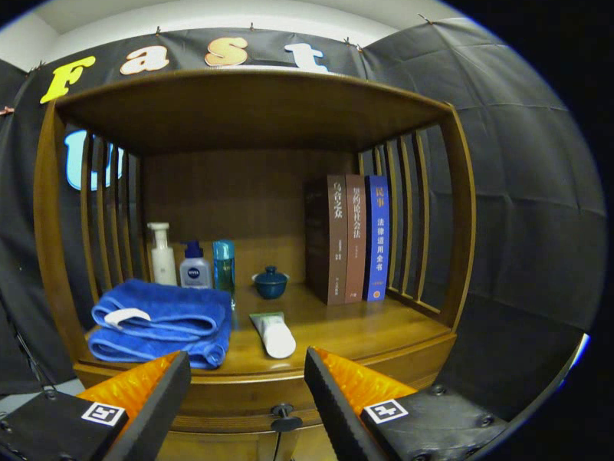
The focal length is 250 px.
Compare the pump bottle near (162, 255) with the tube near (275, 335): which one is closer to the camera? the tube
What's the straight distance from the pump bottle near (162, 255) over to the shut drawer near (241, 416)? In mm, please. 336 mm
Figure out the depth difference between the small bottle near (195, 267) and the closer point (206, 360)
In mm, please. 199 mm
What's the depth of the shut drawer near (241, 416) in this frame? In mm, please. 224 mm
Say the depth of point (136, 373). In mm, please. 81 mm
